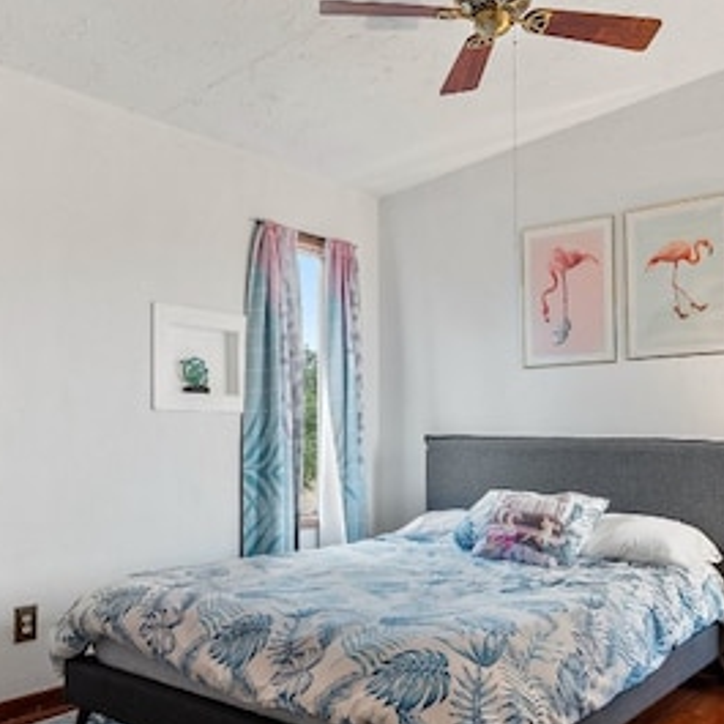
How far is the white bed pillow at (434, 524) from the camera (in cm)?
416.4
